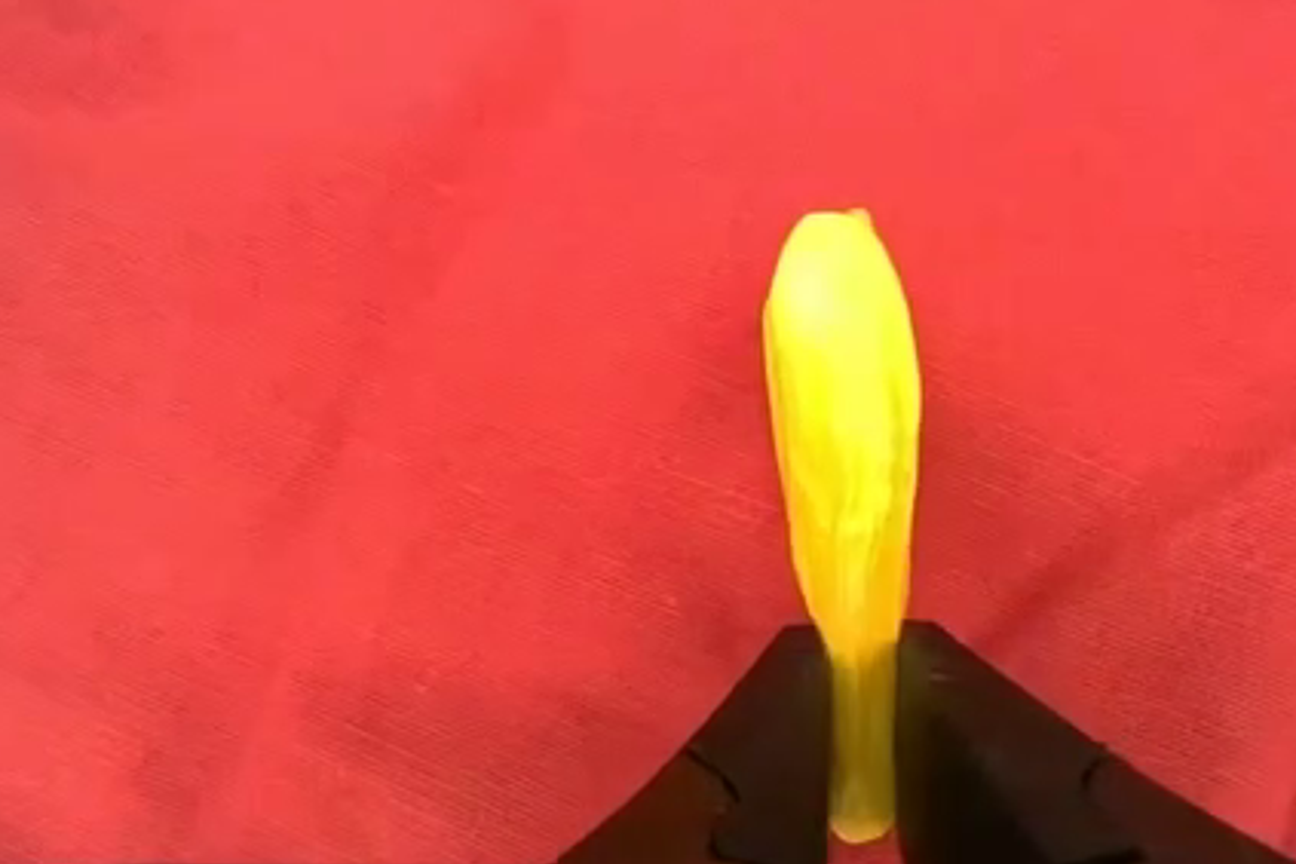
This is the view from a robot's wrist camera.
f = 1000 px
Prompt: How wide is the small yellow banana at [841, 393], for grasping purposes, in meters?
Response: 0.013 meters

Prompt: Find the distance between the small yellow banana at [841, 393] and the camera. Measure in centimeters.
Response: 10.2 centimeters

